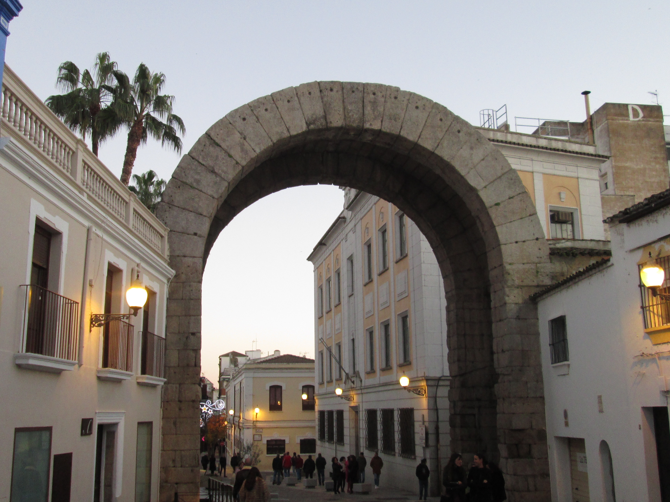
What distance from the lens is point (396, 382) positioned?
24.5 meters

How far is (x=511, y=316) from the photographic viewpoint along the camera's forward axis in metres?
15.7

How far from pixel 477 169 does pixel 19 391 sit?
38.1 ft

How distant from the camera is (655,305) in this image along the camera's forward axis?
430 inches

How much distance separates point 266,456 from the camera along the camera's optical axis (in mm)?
47061

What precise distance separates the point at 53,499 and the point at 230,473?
41106 mm

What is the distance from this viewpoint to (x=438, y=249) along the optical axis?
1921cm

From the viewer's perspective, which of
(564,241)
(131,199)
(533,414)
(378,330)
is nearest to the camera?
(131,199)

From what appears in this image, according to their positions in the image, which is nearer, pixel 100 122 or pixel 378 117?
pixel 378 117

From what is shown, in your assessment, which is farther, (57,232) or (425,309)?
(425,309)

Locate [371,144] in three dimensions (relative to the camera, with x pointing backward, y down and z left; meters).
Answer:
(-17.33, -2.63, -0.91)

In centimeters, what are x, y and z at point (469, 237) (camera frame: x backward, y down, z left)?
(-1859, -36, -355)

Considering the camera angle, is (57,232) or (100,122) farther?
(100,122)

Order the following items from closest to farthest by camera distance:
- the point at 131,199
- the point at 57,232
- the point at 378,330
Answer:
1. the point at 57,232
2. the point at 131,199
3. the point at 378,330

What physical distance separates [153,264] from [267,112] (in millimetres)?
4703

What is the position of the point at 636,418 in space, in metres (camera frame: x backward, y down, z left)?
(-11.43, 2.72, -4.87)

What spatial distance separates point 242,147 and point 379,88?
3.57m

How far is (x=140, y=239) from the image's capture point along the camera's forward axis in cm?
1207

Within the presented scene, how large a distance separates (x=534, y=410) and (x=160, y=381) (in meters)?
7.98

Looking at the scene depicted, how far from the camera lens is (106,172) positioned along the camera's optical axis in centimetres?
1071

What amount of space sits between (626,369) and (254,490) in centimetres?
639

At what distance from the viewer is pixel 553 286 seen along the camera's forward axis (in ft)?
48.4

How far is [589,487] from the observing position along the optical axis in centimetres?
1353
